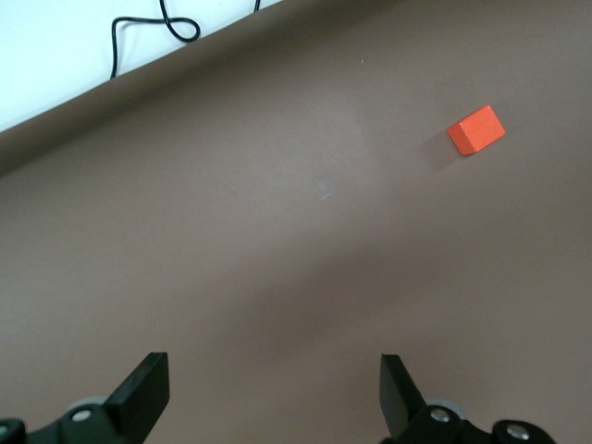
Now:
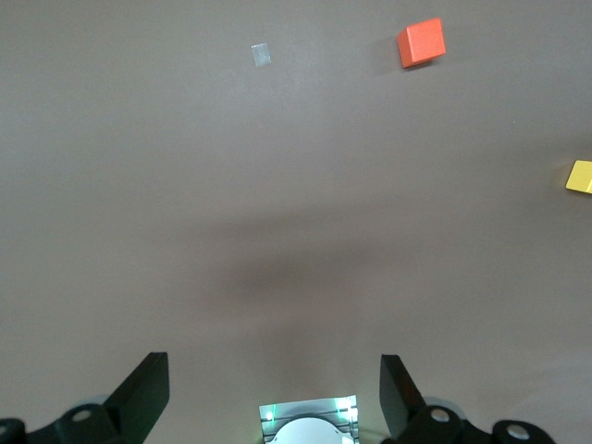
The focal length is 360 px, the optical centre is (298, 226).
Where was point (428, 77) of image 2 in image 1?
[490, 155]
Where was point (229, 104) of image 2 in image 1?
[304, 240]
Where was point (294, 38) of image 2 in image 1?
[349, 162]
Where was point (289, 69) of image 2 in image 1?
[352, 191]
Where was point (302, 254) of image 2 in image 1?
[418, 367]
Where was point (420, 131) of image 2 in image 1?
[500, 208]
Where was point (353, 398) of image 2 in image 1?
out of view
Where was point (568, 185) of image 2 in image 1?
out of view
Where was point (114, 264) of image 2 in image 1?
[227, 430]
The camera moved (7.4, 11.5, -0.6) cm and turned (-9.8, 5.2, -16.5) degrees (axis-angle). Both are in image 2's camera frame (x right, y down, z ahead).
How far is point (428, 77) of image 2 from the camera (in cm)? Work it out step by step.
Match in image 1: (490, 155)
Lens distortion: small
Without the rotation = (490, 155) rotated by (9.8, -5.2, 16.5) degrees = (477, 148)
Shift in y = 148 − 77 = 71 px
Pixels from centre = 148 − 226 = -78 px
Depth = (focal length × move down − pixels from centre × move ahead) ÷ shift = (360 × 11.5 − (-78) × (-0.6)) ÷ 71 = (4140 − 46.8) ÷ 71 = 4093.2 ÷ 71 = 57.7 cm
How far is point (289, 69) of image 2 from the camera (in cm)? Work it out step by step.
Match in image 1: (352, 191)
Lens distortion: small
Without the rotation = (352, 191) rotated by (9.8, -5.2, 16.5) degrees = (337, 141)
Shift in y = 141 − 69 = 72 px
Pixels from centre = 141 − 226 = -85 px
Depth = (focal length × move down − pixels from centre × move ahead) ÷ shift = (360 × 11.5 − (-85) × (-0.6)) ÷ 72 = (4140 − 51) ÷ 72 = 4089 ÷ 72 = 56.8 cm
